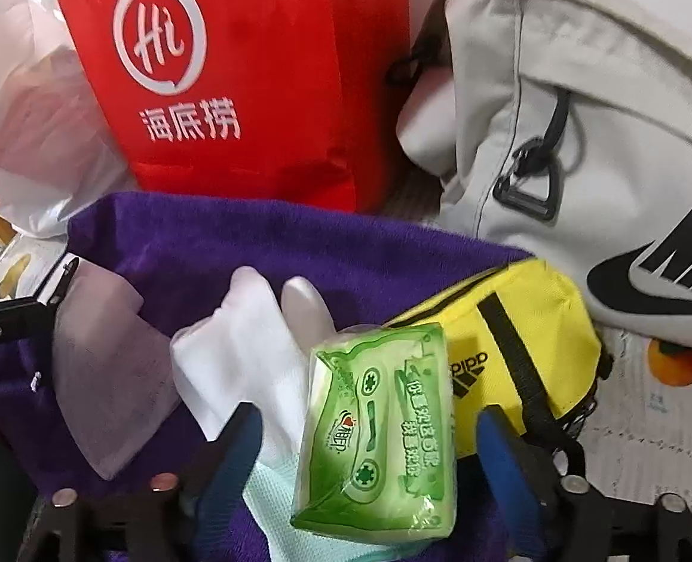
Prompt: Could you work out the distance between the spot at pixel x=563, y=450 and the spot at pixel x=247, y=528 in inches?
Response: They're about 5.4 in apart.

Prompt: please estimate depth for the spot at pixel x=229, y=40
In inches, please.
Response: 6.2 in.

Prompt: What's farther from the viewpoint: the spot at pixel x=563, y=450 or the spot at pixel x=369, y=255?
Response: That's the spot at pixel x=369, y=255.

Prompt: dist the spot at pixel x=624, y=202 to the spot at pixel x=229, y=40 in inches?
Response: Estimated: 8.2 in.

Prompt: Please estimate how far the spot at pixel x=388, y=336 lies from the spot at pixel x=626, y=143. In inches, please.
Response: About 5.3 in apart.

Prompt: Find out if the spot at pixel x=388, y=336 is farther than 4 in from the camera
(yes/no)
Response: Yes.

